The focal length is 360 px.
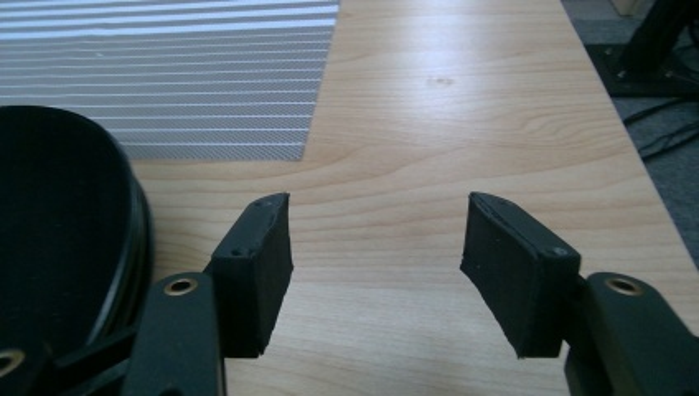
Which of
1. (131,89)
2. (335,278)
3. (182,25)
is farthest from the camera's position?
(182,25)

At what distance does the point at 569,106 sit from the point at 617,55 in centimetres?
147.3

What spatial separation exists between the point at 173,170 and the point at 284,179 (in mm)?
68

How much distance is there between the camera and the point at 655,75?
1.226 meters

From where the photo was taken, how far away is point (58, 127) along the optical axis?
6.98 inches

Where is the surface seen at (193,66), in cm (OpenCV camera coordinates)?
(-12.0, -10.1, 27.5)

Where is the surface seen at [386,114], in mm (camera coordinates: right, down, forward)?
(23, -51, 221)

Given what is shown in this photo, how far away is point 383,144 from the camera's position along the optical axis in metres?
0.205

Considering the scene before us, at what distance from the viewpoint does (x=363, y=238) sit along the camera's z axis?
0.169 meters

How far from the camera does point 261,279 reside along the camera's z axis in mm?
73

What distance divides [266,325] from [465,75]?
215 millimetres

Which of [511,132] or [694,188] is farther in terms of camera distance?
[694,188]

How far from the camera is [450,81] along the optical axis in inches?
9.20

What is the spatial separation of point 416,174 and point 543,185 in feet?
0.205

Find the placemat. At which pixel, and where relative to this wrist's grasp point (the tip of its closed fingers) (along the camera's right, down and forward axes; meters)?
(182,75), offset (-0.135, -0.099, 0.158)

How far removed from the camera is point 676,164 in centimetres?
104.6

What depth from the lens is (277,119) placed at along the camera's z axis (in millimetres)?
227

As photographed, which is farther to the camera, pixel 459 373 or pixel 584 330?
pixel 459 373
